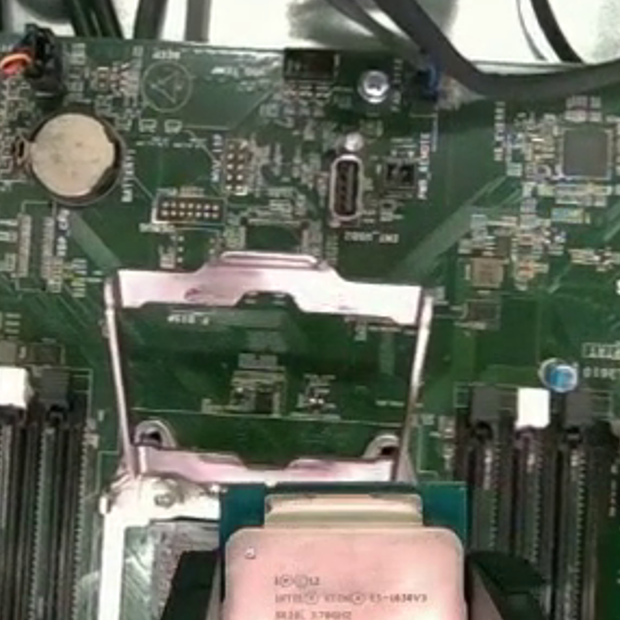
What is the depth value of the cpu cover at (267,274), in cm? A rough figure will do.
20 cm.

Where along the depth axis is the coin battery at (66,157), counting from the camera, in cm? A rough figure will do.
20 cm.

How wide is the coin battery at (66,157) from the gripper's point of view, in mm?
23 mm.

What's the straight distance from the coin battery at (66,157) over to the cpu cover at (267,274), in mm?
55 mm.

